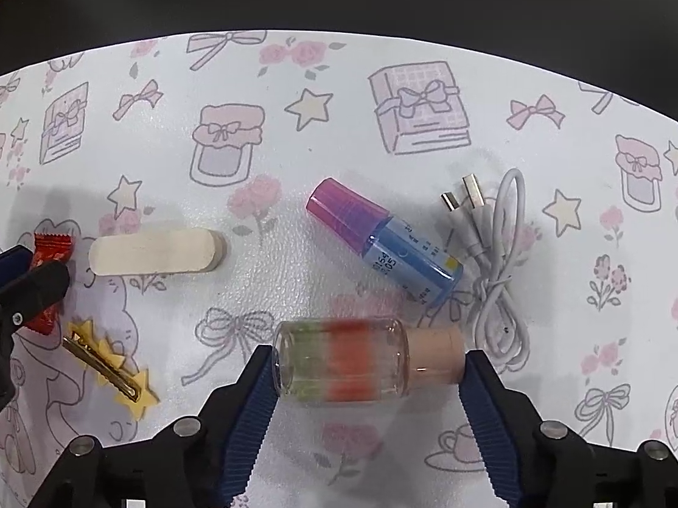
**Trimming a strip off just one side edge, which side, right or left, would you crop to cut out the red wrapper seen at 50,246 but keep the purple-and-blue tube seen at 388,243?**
Left.

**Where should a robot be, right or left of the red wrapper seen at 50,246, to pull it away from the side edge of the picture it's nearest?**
Right.

